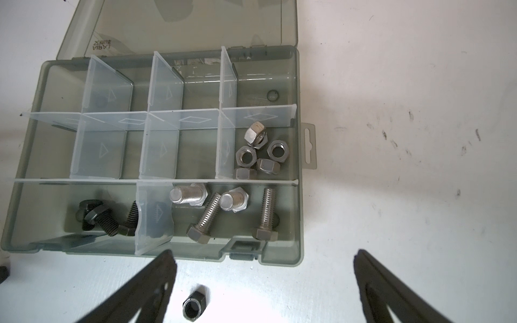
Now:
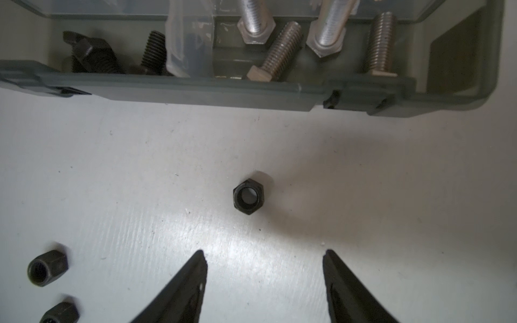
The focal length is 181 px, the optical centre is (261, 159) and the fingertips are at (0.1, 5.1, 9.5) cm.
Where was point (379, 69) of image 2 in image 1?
[263, 226]
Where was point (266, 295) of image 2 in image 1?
out of view
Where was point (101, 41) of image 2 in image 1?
[102, 206]
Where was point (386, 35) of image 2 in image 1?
[268, 203]
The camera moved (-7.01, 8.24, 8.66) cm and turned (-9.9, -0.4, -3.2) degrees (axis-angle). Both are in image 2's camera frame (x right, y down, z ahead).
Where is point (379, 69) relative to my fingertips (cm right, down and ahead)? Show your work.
Match in image 1: (263, 226)
Lens distortion: small, but non-square pixels can throw off triangulation
Estimated depth ≈ 11.1 cm
Right of the camera ≈ 7.2 cm
Down from the camera ≈ -5.2 cm
From the fingertips = (right, down, depth) - fingertips = (7.2, -5.2, 11.1) - (0.1, 5.1, 9.5) = (7.1, -10.3, 1.6) cm
Would the fingertips close on that exact spot? no
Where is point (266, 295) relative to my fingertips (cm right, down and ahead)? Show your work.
Match in image 1: out of view, so can't triangulate
Estimated depth ≈ 13.5 cm
Right of the camera ≈ 0.4 cm
Down from the camera ≈ 9.4 cm
From the fingertips = (right, down, depth) - fingertips = (0.4, 9.4, 13.5) - (0.1, 5.1, 9.5) = (0.3, 4.3, 4.0) cm
Would the fingertips close on that exact spot? no
